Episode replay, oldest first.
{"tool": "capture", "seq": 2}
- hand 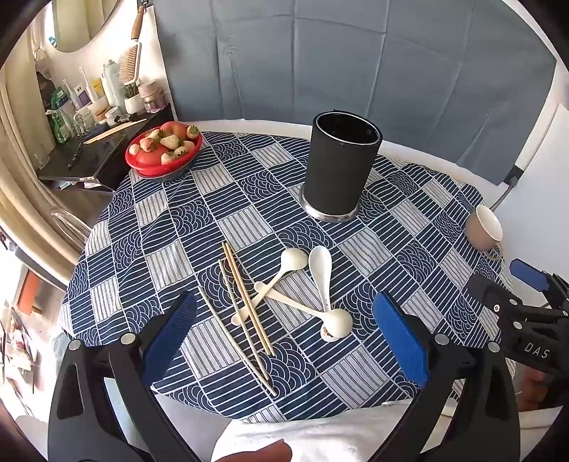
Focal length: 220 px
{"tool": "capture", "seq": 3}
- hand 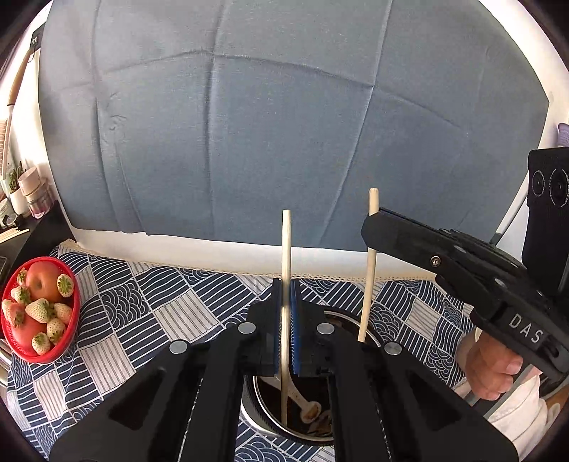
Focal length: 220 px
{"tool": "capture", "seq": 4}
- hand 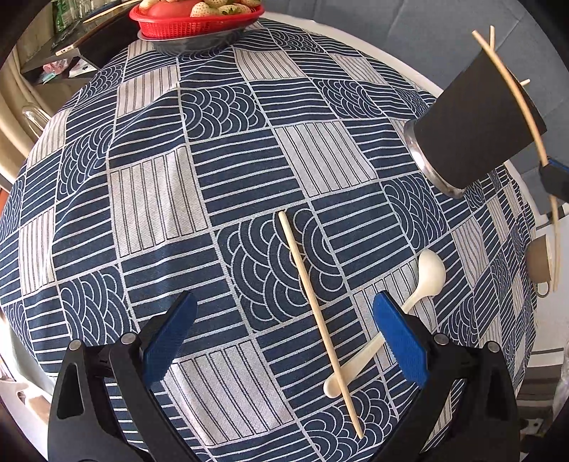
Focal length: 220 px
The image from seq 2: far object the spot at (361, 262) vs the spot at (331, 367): The spot at (361, 262)
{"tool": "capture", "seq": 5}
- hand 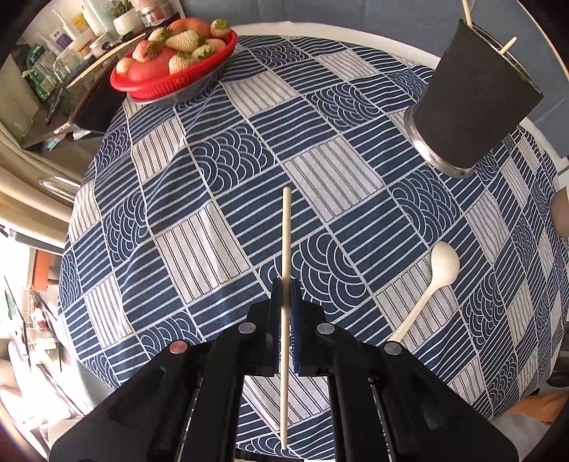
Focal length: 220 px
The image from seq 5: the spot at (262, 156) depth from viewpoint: 21.0 cm
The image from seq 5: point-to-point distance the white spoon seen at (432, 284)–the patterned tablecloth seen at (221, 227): 20.3 cm
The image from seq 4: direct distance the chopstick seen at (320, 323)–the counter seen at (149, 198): 14.8 cm
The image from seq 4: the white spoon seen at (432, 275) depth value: 15.1 cm
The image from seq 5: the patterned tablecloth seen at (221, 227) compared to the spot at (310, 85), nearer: The patterned tablecloth seen at (221, 227)
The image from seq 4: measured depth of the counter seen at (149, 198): 13.8 cm
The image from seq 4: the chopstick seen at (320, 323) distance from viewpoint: 13.3 cm
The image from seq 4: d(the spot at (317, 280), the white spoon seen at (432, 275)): 10.1 cm
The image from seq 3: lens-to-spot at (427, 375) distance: 4.8 cm
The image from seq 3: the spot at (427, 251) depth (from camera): 8.0 cm
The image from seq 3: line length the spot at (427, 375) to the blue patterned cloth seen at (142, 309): 34.7 cm
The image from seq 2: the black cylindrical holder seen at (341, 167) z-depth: 29.3 cm
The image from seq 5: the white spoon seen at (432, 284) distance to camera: 16.5 cm
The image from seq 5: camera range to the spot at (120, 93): 24.3 cm
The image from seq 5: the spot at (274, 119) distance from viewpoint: 22.2 cm
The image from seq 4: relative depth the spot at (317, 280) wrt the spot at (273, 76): -5.6 cm
